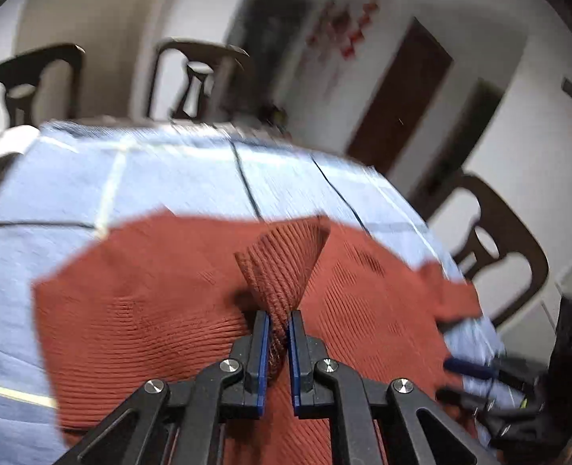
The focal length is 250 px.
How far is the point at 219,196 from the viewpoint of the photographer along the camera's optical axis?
0.903ft

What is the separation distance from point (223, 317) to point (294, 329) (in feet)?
0.251

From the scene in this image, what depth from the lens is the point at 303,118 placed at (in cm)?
274.2

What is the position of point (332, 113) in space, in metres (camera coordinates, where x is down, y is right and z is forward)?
(-1.262, 0.495, 2.359)

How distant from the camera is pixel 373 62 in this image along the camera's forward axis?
1867 millimetres

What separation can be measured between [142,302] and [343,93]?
2.622 m

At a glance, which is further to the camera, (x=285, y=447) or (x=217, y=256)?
(x=217, y=256)

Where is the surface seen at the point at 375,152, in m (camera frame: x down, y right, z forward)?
(-0.957, 1.060, 2.695)

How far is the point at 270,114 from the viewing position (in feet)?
10.049

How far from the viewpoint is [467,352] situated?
0.240 metres

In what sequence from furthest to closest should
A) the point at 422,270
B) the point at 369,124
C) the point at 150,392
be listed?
the point at 369,124
the point at 422,270
the point at 150,392

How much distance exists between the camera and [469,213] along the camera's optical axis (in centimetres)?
113.9

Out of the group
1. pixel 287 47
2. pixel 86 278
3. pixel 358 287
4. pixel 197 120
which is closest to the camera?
pixel 86 278

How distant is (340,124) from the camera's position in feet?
7.589

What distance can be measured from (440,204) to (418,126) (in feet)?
8.311

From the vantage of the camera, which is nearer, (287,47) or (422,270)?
(422,270)

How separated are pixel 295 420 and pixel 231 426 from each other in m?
0.042

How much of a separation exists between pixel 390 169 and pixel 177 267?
317.5 cm

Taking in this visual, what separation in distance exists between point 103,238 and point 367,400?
0.215 meters

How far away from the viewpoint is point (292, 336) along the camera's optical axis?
0.098 meters

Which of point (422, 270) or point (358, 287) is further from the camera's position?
point (422, 270)

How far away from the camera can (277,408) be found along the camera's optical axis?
0.128m

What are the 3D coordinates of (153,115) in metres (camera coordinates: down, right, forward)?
(-0.509, -0.550, 0.851)
